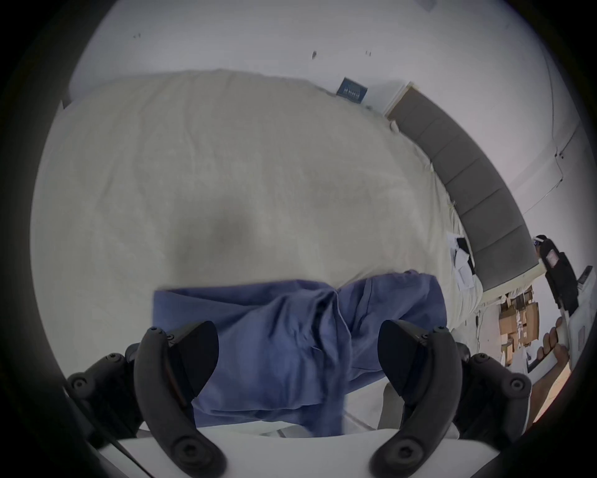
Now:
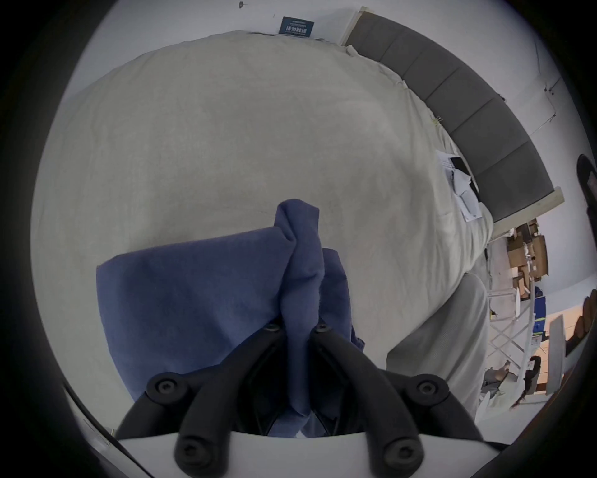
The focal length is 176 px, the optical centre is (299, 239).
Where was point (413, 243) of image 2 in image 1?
hidden
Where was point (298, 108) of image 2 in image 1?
[365, 192]
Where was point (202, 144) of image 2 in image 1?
[308, 206]
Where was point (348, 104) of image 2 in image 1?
[394, 192]
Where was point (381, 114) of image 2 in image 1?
[413, 201]
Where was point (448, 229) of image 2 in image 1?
[445, 295]
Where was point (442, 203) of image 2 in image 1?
[444, 276]
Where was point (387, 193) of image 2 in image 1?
[410, 266]
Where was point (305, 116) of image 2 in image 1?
[369, 201]
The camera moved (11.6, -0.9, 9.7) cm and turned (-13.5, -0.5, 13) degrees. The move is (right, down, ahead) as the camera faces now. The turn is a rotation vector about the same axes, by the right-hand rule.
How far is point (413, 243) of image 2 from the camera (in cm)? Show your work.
In image 1: hidden, so can't triangulate
Estimated depth: about 22.2 cm
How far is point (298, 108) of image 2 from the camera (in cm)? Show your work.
In image 1: (365, 192)
Lens distortion: too large to triangulate
Estimated depth: about 23.4 cm
